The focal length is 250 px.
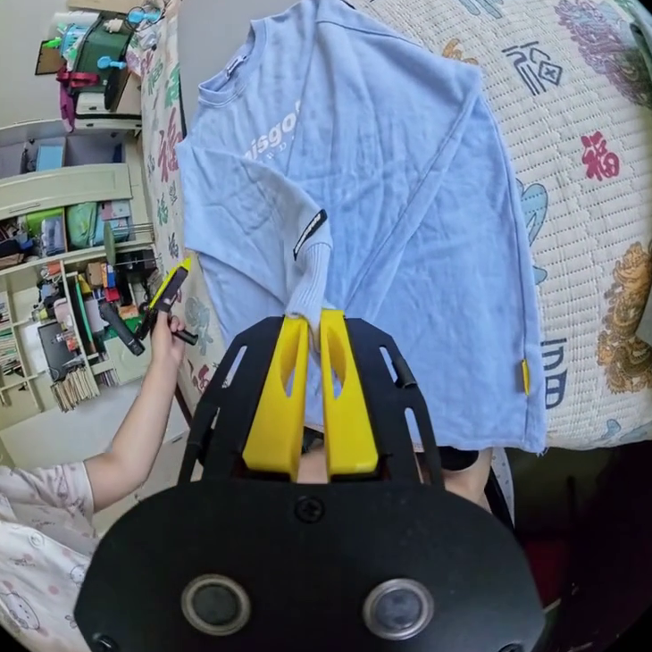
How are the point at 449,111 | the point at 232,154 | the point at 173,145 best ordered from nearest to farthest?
the point at 449,111 < the point at 232,154 < the point at 173,145

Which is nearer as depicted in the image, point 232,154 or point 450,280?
point 450,280

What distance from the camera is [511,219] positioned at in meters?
0.241

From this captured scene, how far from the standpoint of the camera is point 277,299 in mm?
490

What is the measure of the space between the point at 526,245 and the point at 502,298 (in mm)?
74

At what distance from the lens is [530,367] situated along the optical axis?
0.890ft

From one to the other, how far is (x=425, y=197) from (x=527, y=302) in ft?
0.601

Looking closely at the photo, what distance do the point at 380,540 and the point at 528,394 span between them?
0.365 m

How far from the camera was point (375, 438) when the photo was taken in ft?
0.221

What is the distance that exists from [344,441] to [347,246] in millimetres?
343

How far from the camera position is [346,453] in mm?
63

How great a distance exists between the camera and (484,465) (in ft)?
1.365

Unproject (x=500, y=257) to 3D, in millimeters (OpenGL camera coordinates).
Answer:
(217, 82, -263)

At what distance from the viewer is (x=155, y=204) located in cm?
85.6

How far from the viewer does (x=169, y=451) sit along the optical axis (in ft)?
9.458

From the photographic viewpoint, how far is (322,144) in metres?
0.332

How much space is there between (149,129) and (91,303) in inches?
94.49

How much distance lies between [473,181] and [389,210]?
11.8 cm

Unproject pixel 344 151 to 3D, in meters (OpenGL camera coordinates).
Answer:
(0.030, 0.255, -0.316)

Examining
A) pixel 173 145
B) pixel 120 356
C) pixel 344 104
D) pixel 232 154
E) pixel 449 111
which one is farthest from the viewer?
pixel 120 356

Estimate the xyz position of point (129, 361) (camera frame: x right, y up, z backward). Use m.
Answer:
(-2.170, -0.409, -2.252)

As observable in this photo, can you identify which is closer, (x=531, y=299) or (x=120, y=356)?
(x=531, y=299)
